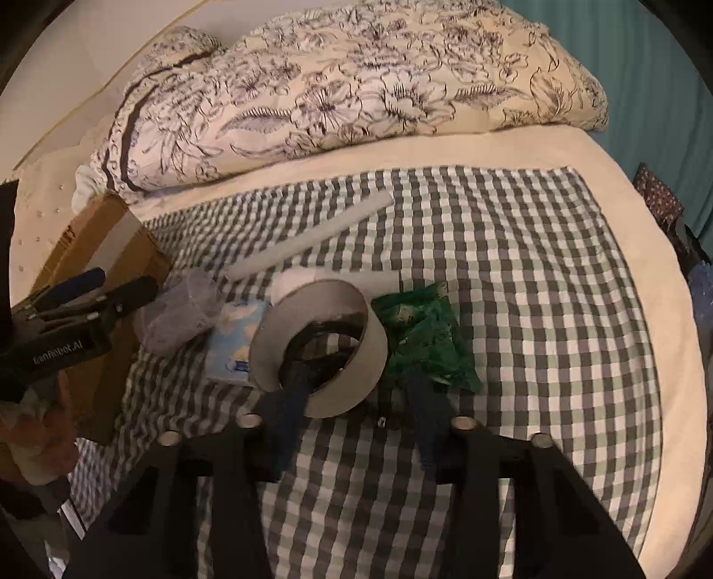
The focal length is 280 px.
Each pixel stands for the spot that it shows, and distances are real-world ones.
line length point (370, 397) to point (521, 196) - 24 centimetres
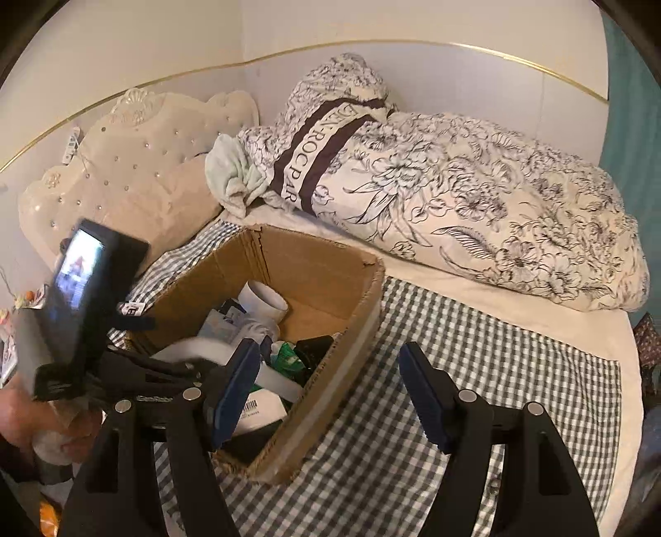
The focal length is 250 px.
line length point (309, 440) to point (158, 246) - 56 centimetres
